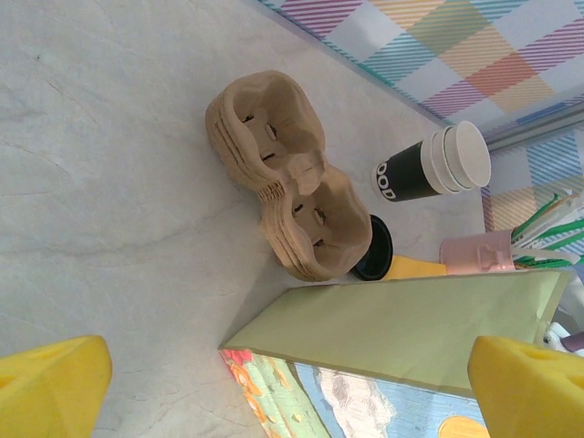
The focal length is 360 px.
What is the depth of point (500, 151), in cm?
83.5
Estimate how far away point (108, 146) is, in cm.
32.3
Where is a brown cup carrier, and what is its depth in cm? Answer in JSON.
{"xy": [265, 128], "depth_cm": 38.7}
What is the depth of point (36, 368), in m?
0.072
